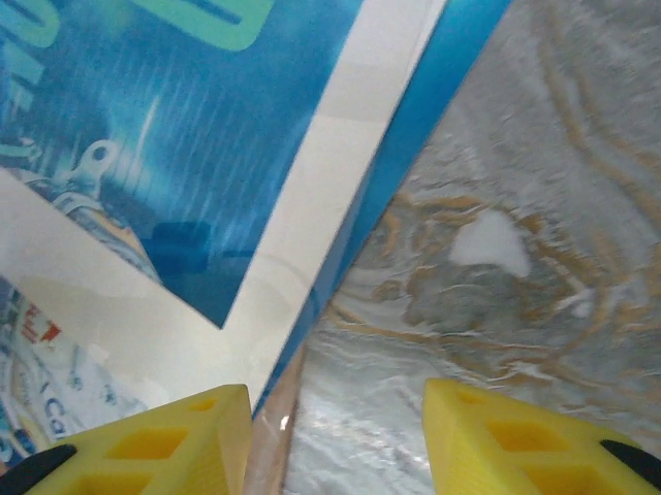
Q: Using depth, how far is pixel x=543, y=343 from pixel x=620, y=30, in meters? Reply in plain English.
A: Around 0.084 meters, point to point.
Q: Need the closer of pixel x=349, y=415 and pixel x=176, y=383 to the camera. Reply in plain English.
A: It looks like pixel x=349, y=415 is nearer.
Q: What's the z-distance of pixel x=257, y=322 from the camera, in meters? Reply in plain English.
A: The depth is 0.145 meters.
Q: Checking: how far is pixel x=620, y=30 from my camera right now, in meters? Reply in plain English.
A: Maybe 0.102 meters.
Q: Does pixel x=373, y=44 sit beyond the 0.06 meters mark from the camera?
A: Yes
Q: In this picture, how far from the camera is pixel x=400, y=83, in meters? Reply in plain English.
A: Close to 0.123 meters.
